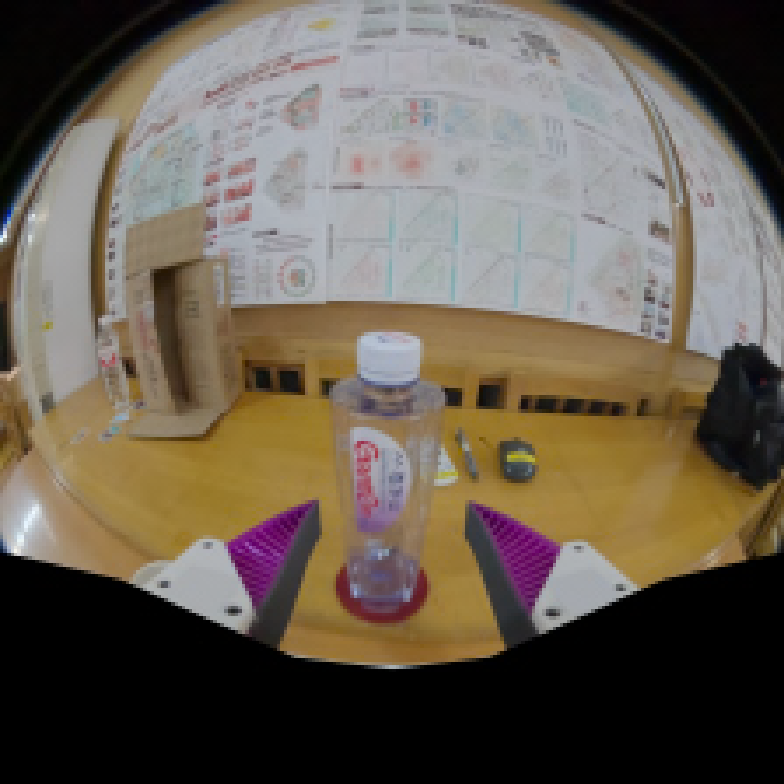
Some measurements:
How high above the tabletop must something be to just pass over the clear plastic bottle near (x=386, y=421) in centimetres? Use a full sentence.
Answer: The top of the clear plastic bottle near (x=386, y=421) is 23.6 cm above the tabletop.
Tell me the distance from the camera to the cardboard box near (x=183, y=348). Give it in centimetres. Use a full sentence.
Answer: From the viewpoint of this photo, the cardboard box near (x=183, y=348) is 50.5 cm away.
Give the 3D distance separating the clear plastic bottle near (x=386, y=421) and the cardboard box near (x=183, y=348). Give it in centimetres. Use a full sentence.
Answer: The segment joining the clear plastic bottle near (x=386, y=421) and the cardboard box near (x=183, y=348) has a length of 56.1 cm.
